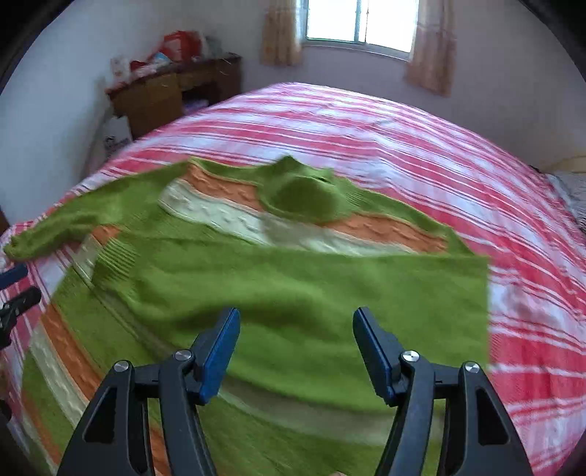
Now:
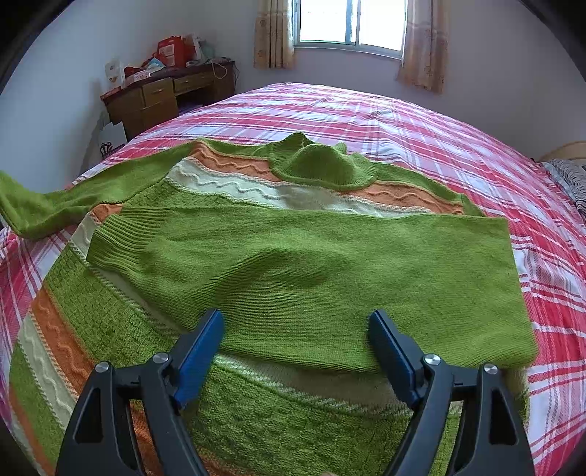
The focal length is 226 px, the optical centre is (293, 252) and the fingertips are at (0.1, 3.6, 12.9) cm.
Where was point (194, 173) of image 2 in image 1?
[186, 197]
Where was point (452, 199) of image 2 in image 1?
[436, 231]
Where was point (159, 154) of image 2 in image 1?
[155, 169]
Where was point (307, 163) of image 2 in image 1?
[290, 194]
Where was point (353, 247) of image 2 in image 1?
[324, 288]
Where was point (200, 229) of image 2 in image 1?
[188, 261]
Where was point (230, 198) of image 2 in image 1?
[217, 228]
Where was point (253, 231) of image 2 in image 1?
[233, 269]
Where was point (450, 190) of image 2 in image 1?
[435, 221]
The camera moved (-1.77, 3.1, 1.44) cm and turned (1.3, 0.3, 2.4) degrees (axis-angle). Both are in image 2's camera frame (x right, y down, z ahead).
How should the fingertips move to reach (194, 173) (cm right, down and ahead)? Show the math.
Match in image 1: (186, 197)
Lens distortion: too large to triangulate
Depth ≈ 20.0 cm
Right of the camera ≈ -9.9 cm
Down from the camera ≈ -7.9 cm
Offset = (right, down, depth) − fingertips = (-9.9, -7.9, 20.0) − (0.1, 3.6, 12.9) = (-10.0, -11.5, 7.1) cm
Would the fingertips close on that exact spot? no
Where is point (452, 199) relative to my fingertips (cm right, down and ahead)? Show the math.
Match in image 1: (436, 231)
Lens distortion: too large to triangulate
Depth ≈ 18.5 cm
Right of the camera ≈ 16.3 cm
Down from the camera ≈ -5.5 cm
Offset = (right, down, depth) − fingertips = (16.3, -5.5, 18.5) − (0.1, 3.6, 12.9) = (16.2, -9.1, 5.6) cm
Would the fingertips close on that exact spot? no
